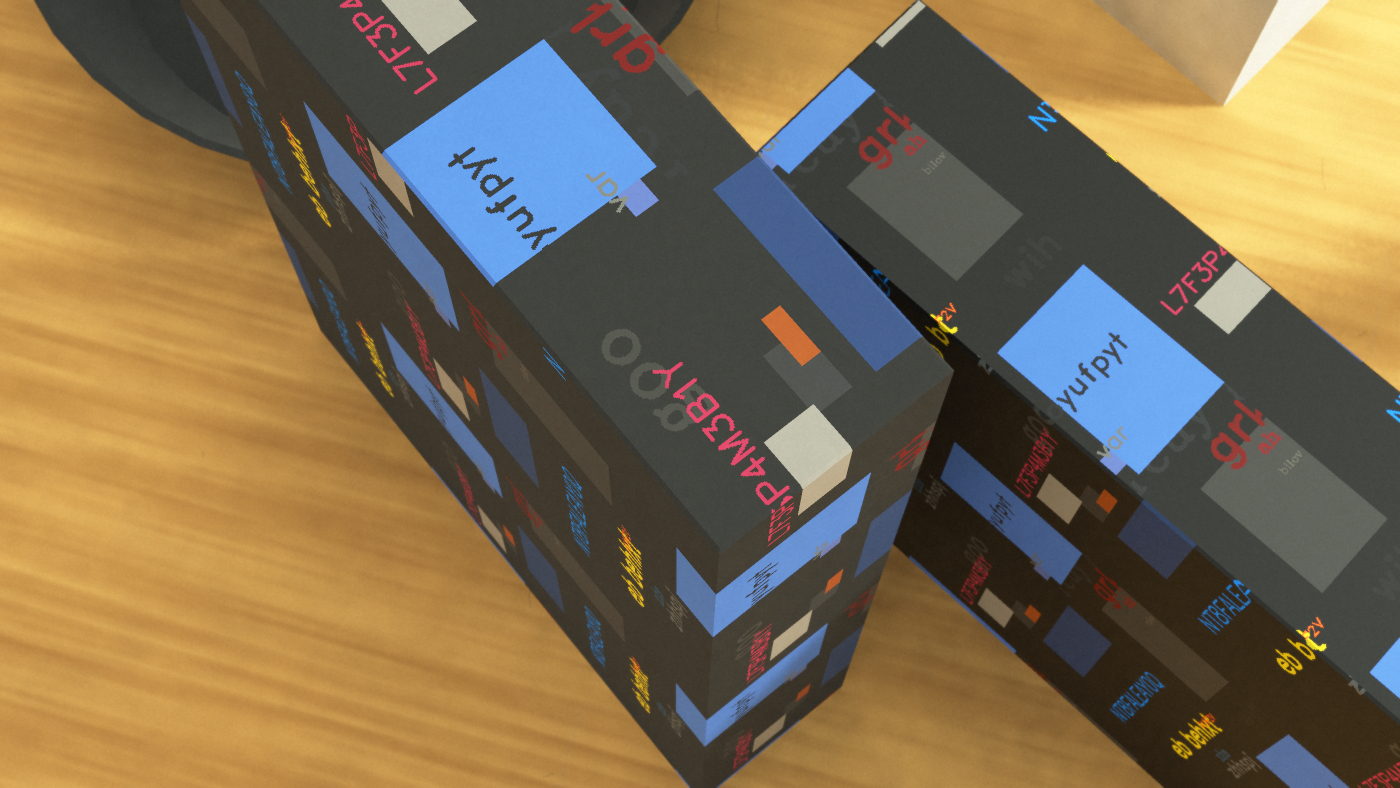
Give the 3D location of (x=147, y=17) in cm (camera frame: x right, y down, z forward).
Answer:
(-18.6, -12.7, 71.4)

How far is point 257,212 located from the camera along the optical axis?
0.694 metres

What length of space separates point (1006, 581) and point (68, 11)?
0.346 meters

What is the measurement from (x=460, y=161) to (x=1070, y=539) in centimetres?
21.4

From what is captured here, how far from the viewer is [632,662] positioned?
559mm

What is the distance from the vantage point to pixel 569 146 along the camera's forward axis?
15.69 inches

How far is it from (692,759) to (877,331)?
0.229 meters

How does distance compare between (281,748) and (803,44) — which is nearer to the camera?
(281,748)

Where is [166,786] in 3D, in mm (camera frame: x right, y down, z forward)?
(-159, 117, 631)

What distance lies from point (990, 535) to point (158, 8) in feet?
1.113

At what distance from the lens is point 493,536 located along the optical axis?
64.1 centimetres

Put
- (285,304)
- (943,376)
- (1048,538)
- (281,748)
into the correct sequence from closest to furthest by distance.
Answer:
1. (943,376)
2. (1048,538)
3. (281,748)
4. (285,304)

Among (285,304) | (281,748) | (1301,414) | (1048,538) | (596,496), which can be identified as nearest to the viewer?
(596,496)

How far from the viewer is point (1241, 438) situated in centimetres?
49.1

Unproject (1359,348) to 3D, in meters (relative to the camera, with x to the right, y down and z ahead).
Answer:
(0.212, -0.015, 0.683)

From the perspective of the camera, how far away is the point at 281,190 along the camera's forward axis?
0.546m

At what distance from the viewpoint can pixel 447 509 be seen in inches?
26.01

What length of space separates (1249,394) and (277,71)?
0.764 ft

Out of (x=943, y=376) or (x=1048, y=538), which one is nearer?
(x=943, y=376)

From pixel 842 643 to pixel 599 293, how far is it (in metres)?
0.207

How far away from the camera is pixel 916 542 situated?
63.8 cm

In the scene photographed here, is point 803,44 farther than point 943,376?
Yes

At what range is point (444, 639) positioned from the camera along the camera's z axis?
647 mm
